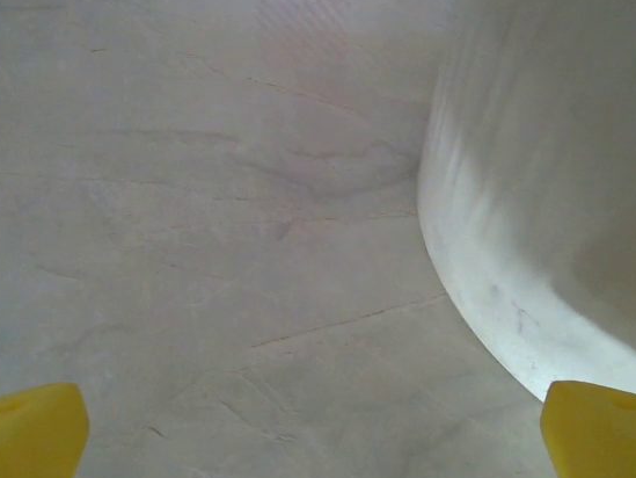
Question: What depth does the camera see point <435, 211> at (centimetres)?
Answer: 17.1 centimetres.

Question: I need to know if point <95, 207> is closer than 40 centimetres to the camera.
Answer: Yes.

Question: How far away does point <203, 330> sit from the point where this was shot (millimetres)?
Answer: 163 millimetres.

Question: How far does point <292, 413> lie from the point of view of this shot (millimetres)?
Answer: 147 millimetres.

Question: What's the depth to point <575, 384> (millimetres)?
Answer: 86 millimetres.

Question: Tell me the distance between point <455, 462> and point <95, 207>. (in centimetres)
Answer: 17.1 centimetres.

